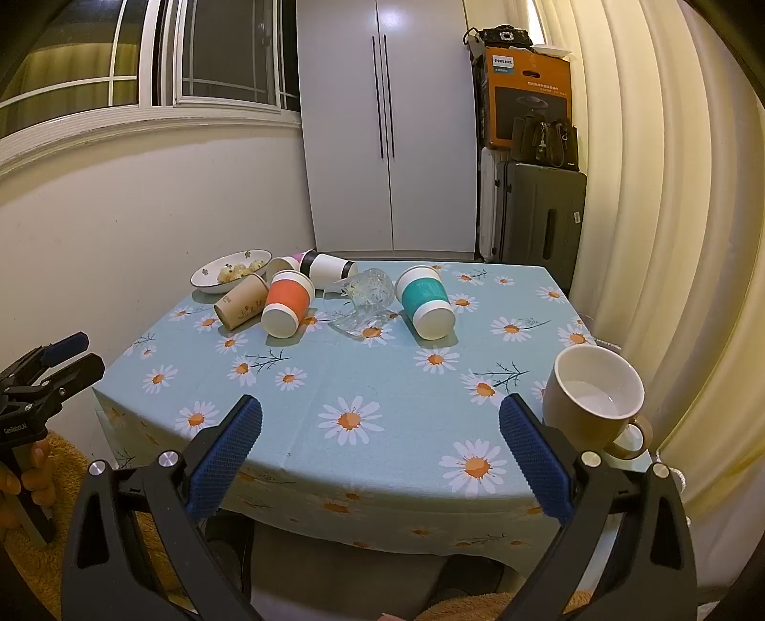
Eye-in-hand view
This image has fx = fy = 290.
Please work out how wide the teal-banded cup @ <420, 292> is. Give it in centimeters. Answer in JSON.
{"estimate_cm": 5.9}
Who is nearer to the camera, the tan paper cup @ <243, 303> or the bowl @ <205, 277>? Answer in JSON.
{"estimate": "tan paper cup"}
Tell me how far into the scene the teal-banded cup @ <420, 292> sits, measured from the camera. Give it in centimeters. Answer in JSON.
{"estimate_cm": 38.9}
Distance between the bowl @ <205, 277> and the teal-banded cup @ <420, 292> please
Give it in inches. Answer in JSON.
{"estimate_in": 21.2}
